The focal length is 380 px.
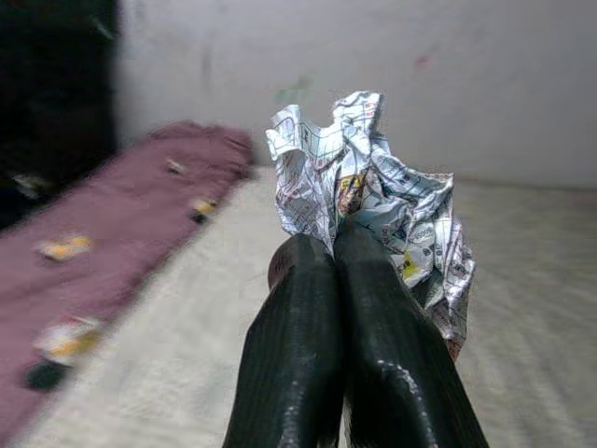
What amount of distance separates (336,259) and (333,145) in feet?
0.14

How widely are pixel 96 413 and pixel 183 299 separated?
24.8 cm

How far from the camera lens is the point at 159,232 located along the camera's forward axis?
35.47 inches

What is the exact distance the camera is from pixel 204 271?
812mm

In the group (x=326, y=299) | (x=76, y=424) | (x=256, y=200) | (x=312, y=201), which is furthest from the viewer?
(x=256, y=200)

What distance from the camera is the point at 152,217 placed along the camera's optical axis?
3.178 feet

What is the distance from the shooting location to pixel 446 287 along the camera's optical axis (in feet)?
0.39

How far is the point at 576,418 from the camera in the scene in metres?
0.52

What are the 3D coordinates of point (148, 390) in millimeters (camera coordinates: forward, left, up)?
(545, 216, -243)

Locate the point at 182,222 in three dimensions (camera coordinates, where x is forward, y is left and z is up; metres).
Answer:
(0.952, 0.293, -0.003)

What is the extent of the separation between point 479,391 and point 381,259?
0.59 metres

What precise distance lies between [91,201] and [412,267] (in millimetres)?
1109

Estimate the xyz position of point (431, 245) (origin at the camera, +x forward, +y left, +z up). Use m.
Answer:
(0.122, -0.043, -0.008)

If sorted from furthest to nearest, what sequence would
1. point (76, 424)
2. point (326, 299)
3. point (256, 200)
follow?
point (256, 200)
point (76, 424)
point (326, 299)

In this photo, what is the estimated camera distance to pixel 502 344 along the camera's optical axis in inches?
25.26

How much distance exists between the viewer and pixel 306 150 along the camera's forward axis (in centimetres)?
11.2

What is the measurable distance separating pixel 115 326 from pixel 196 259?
23.3 centimetres

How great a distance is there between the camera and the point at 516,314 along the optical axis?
0.72m

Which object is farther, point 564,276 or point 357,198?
point 564,276

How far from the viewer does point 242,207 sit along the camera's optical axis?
1091mm

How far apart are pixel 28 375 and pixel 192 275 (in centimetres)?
32.1

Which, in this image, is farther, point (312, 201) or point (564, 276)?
point (564, 276)

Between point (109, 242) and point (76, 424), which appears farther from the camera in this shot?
point (109, 242)
